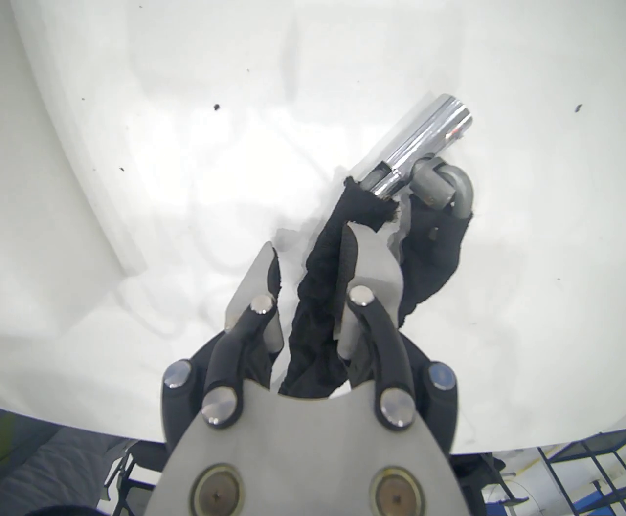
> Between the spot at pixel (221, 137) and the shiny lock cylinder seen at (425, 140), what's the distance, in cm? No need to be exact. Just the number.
9
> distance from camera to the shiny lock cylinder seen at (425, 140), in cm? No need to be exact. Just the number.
10
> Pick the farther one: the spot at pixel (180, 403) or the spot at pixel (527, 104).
spot at pixel (527, 104)
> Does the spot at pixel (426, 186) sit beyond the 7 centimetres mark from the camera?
Yes.
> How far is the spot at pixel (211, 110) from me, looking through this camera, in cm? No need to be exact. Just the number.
10
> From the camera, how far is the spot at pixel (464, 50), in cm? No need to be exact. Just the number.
9
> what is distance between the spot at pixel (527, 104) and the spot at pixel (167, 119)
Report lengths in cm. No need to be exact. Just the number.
16
